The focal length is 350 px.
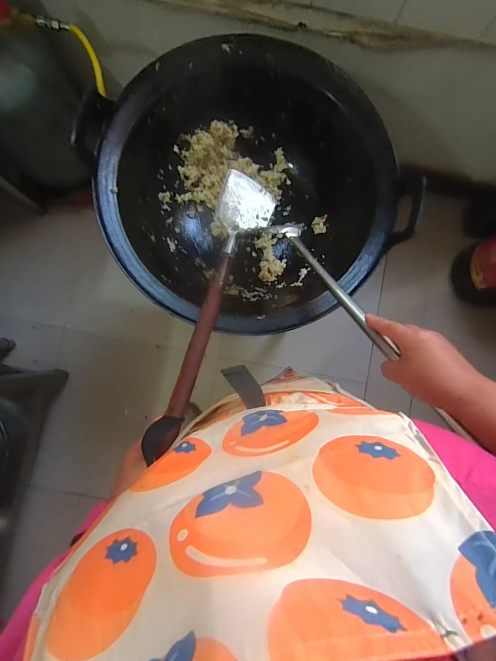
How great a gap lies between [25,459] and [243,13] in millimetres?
1454

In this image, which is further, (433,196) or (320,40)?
(433,196)

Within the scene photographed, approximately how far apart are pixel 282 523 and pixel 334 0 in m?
1.044

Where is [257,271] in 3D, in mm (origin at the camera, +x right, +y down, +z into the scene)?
(23, -145, 852)

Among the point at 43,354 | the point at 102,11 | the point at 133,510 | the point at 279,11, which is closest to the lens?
the point at 133,510

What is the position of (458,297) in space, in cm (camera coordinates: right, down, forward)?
(86.7, -13.6, 142.1)

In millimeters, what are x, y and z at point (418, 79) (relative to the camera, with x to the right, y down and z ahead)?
(456, -675, 927)

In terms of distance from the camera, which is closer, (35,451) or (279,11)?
(279,11)

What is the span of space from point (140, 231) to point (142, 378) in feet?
2.601

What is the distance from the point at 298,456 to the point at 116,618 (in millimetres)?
127

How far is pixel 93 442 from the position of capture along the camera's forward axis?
1343mm

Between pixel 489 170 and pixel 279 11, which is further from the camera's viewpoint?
pixel 489 170

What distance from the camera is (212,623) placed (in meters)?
0.140

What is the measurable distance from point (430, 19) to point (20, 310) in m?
1.487

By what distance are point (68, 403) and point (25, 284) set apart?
1.571 ft

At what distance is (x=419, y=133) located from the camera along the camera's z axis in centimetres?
111.3

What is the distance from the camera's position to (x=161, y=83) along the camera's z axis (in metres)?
0.688

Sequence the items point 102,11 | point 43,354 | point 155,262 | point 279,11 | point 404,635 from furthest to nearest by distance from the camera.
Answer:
point 43,354, point 102,11, point 279,11, point 155,262, point 404,635

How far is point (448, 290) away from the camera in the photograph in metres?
1.378

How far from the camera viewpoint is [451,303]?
4.499ft

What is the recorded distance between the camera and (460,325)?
1365mm

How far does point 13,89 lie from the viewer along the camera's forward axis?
88.6 cm

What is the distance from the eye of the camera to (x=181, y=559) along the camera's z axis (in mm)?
174
